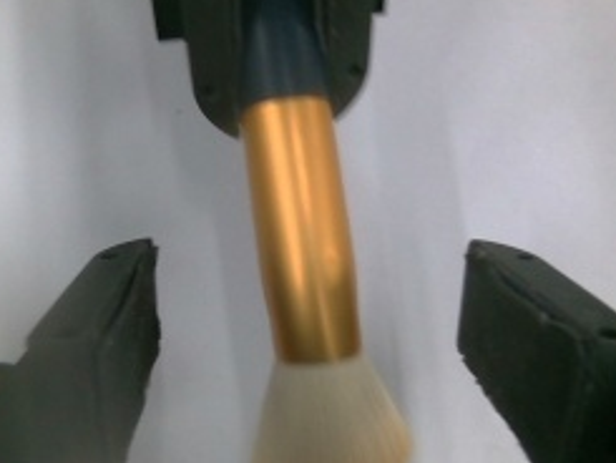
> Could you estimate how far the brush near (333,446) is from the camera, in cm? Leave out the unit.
9.3
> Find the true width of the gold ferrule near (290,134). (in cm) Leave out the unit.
1.4
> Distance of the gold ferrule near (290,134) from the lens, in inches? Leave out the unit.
3.6
